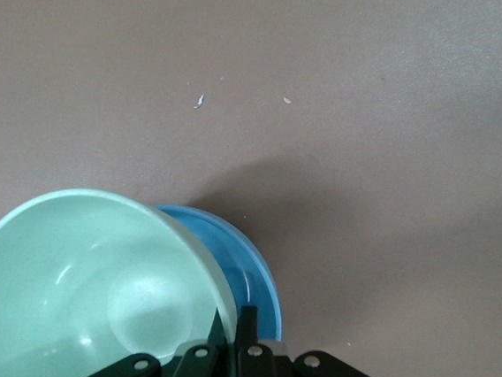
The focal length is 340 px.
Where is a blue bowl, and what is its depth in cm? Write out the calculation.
Location: (242, 264)
Edges: (190, 207), (281, 326)
Size in pixels = √((281 − 190)² + (326 − 207)²) = 150 px
True size ≈ 8.5 cm
Distance = focal length × true size / size in pixels = 340 × 8.5 / 150 = 19.3 cm
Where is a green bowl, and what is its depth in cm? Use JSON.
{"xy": [91, 278], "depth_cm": 17.7}
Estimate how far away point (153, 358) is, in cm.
11.3
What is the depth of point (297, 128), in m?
0.217
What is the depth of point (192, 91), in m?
0.225
